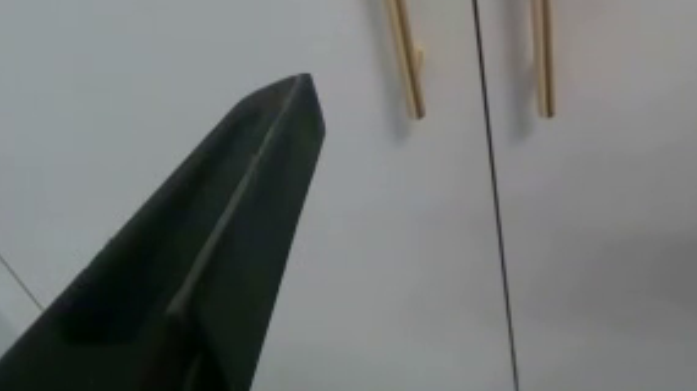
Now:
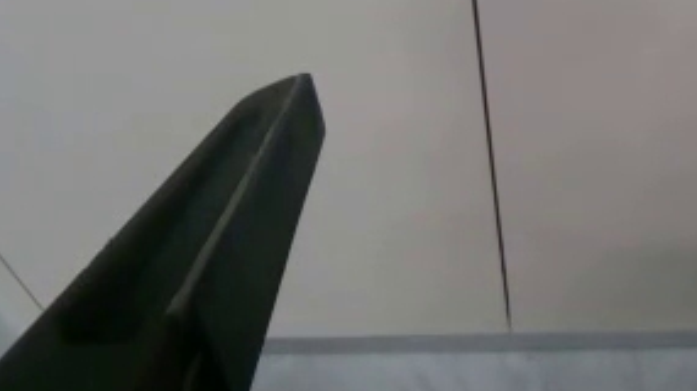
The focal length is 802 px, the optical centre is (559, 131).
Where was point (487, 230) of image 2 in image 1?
[502, 345]
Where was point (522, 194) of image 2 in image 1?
[532, 319]
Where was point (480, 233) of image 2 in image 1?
[496, 347]
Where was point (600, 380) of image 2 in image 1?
out of view
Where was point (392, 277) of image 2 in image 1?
[419, 379]
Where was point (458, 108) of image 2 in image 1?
[479, 260]
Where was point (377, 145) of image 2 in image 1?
[411, 286]
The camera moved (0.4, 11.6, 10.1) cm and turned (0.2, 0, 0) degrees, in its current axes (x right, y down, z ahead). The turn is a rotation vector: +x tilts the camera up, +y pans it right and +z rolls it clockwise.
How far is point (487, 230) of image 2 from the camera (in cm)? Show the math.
Same point in image 1: (502, 345)
Lens distortion: small
Without the rotation = (502, 345) rotated by (-0.2, 0, 0) degrees = (502, 348)
Disparity in y = 348 − 230 = 118 px
Pixels from centre = 348 − 131 = 217 px
Depth = (focal length × move down − pixels from centre × move ahead) ÷ disparity = (802 × 11.6 − 217 × 10.1) ÷ 118 = (9303.2 − 2191.7) ÷ 118 = 7111.5 ÷ 118 = 60.3 cm
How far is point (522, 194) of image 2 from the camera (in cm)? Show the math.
Same point in image 1: (532, 319)
Lens distortion: small
Without the rotation = (532, 319) rotated by (-0.2, 0, 0) degrees = (532, 322)
Disparity in y = 322 − 194 = 128 px
Pixels from centre = 322 − 131 = 191 px
Depth = (focal length × move down − pixels from centre × move ahead) ÷ disparity = (802 × 11.6 − 191 × 10.1) ÷ 128 = (9303.2 − 1929.1) ÷ 128 = 7374.1 ÷ 128 = 57.6 cm
